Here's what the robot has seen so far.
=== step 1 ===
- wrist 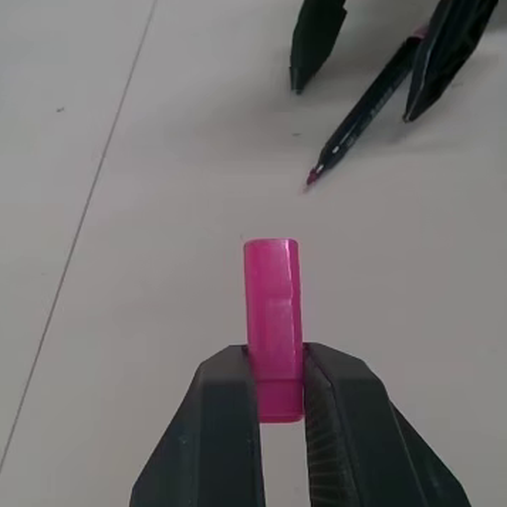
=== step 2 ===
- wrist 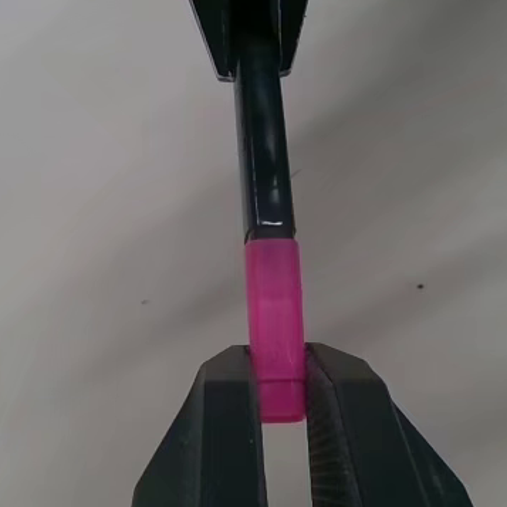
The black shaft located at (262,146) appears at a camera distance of 109 mm.
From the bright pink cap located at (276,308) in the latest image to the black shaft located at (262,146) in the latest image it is 33 mm.
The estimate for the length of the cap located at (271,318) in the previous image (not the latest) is 32 mm.
